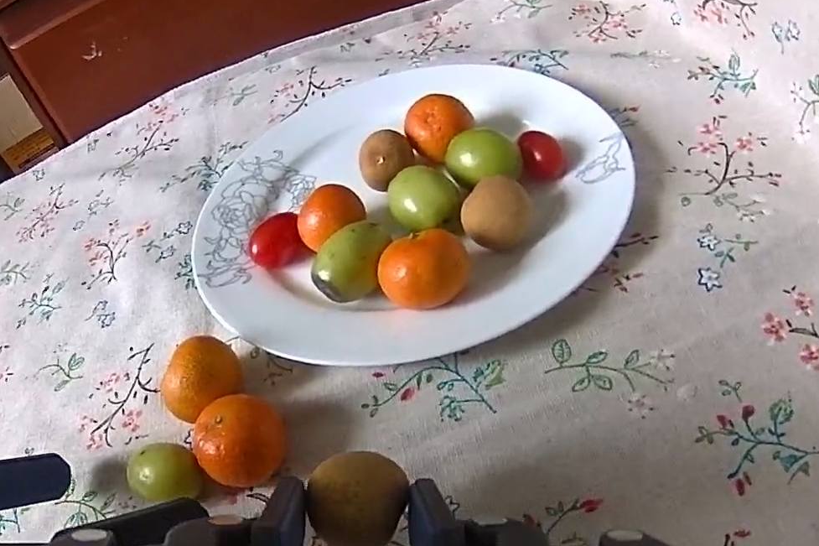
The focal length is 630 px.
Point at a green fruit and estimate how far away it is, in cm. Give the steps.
Pixel: (344, 268)
Edges: (337, 302), (360, 221)
Apparent size = √((360 - 337)² + (302 - 221)²) = 84 px
Actual size ≈ 3.3 cm
Depth = focal length × actual size / apparent size = 630 × 3.3 / 84 = 24.8 cm
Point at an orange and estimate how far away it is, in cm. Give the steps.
Pixel: (237, 434)
Edges: (192, 441), (286, 441)
Apparent size = 286 - 192 = 94 px
Actual size ≈ 3.3 cm
Depth = focal length × actual size / apparent size = 630 × 3.3 / 94 = 22.1 cm
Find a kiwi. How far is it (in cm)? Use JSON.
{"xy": [354, 491], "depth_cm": 13.7}
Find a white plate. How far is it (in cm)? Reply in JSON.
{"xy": [275, 309], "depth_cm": 25.2}
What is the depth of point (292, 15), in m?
0.394
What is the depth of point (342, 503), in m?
0.136
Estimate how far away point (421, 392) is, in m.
0.220
